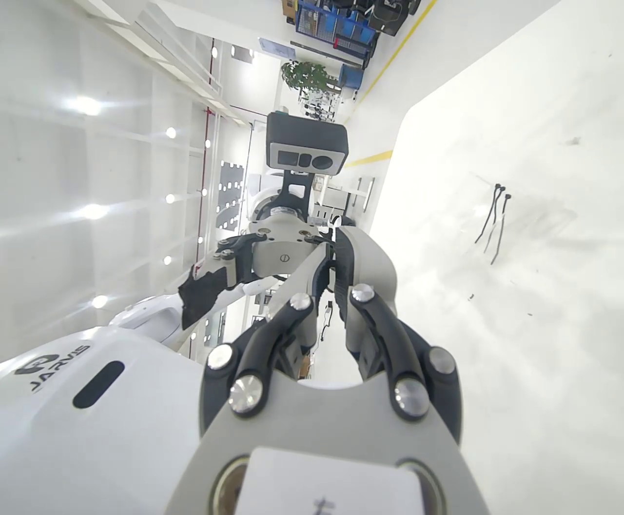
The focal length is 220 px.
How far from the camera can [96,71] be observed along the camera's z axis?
16.031 ft

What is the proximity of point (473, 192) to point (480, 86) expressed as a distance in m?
0.200

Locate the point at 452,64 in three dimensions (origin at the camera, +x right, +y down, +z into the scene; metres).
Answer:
(0.957, -1.391, 1.716)

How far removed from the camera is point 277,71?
718.9cm

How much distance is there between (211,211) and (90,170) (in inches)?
139.49

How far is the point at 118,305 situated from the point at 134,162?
3.832 m

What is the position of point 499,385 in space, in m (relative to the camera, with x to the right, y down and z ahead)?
(0.190, 0.162, 0.245)

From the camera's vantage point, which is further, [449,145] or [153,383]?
[449,145]

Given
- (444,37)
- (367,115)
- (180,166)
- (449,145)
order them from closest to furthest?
(449,145) → (444,37) → (367,115) → (180,166)

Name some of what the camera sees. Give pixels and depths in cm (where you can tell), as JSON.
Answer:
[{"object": "table", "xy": [536, 352], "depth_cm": 21.8}, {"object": "thin black zip tie", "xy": [329, 314]}]

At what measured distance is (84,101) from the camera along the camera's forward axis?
4.726 meters

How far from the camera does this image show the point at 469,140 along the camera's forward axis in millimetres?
378

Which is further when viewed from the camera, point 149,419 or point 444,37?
point 444,37

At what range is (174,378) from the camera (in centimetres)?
35.0

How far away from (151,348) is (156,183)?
8216 mm

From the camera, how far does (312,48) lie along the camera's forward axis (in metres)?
4.616

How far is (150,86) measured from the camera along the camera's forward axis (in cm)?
621.0

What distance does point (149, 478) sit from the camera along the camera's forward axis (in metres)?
0.262
